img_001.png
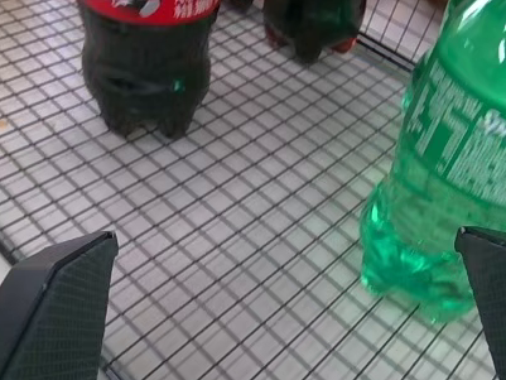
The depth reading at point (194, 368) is 7 inches.
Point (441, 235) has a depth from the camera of 7 inches.
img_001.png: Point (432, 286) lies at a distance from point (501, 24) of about 4 inches.
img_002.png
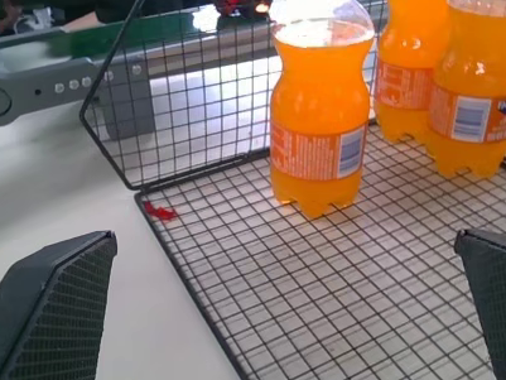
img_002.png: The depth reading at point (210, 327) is 10 inches.
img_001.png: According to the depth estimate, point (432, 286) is 8 inches from the camera.
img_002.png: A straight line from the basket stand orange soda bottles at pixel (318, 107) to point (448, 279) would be 5 inches long.
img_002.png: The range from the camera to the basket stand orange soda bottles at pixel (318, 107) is 12 inches.
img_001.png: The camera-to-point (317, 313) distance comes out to 8 inches.
